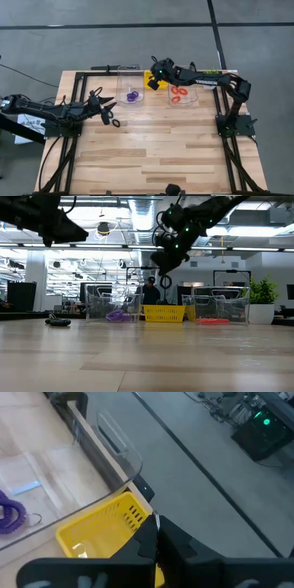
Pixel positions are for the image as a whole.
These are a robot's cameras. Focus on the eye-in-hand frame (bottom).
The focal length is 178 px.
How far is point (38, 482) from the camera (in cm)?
27.1
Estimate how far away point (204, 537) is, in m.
1.40
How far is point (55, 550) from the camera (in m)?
0.23
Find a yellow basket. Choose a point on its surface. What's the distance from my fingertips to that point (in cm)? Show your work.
Where the fingertips would meet: at (156, 521), depth ≈ 10.9 cm
Yellow basket: at (107, 530), depth ≈ 26.7 cm
Ahead = object depth − fingertip depth = 26.7 − 10.9 = 15.8 cm
Right of the fingertips ≈ -5.9 cm
Down from the fingertips ≈ 4.0 cm
Total distance = √(ahead² + right² + down²) = √(15.8² + (-5.9)² + 4.0²) = 17.3 cm
